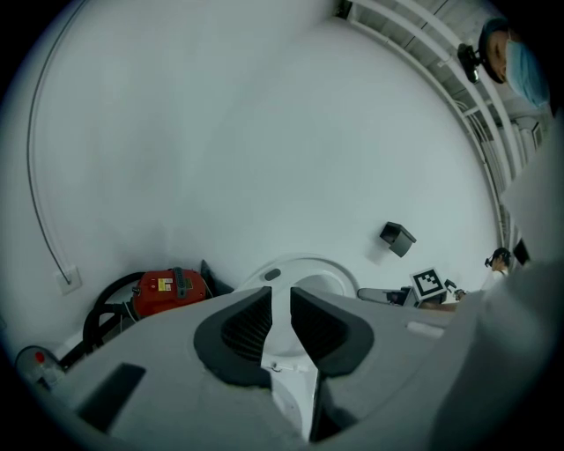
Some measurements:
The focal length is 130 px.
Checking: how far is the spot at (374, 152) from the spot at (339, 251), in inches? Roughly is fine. around 22 inches
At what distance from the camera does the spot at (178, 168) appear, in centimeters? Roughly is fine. around 51 centimeters
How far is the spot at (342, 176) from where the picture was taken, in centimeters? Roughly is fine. around 61 centimeters
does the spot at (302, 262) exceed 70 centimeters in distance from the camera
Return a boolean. false
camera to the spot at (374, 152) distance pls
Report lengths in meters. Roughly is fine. around 0.58 meters
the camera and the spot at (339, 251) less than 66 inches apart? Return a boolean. true
